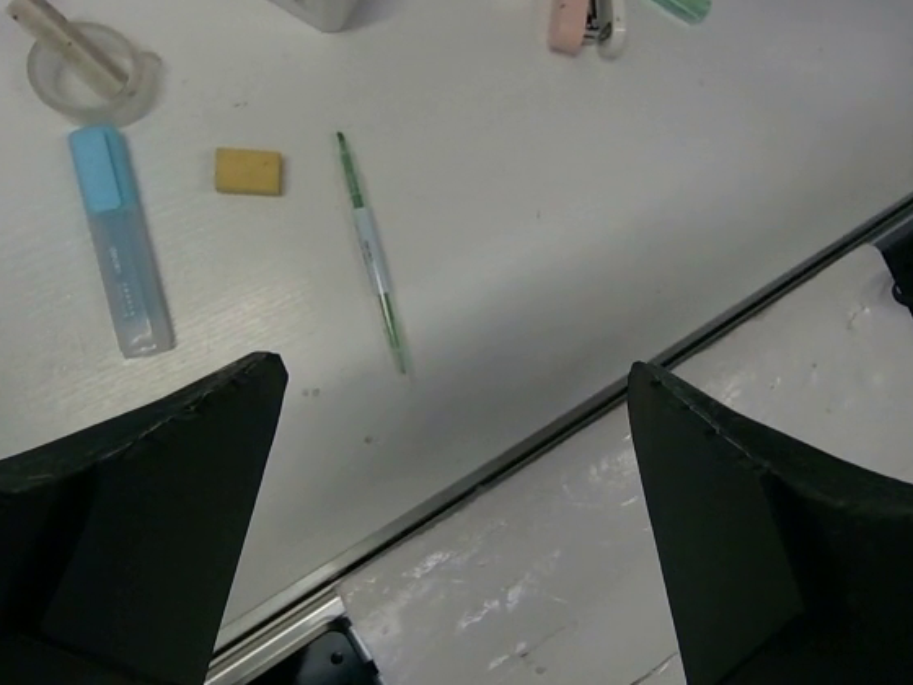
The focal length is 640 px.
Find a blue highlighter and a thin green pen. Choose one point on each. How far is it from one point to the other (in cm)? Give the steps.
Blue highlighter: pixel (121, 240), depth ≈ 31.5 cm
Thin green pen: pixel (370, 248), depth ≈ 35.4 cm
Offset across the image ≈ 11.8 cm
Depth offset = 35.4 − 31.5 = 3.9 cm
Total distance = √(offset across the image² + depth offset²) = √(11.8² + 3.9²) = 12.4 cm
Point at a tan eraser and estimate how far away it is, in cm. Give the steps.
Location: (250, 172)
Edge pixels: (214, 170), (283, 174)
Size in pixels = √((283 − 214)² + (174 − 170)²) = 69 px
Physical size ≈ 3.4 cm
Distance from the camera = focal length × physical size ÷ size in pixels = 640 × 3.4 ÷ 69 = 31.5 cm
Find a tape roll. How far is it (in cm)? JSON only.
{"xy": [93, 66], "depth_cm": 30.2}
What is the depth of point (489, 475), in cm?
36.3
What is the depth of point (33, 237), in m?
0.317
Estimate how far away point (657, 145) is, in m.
0.403
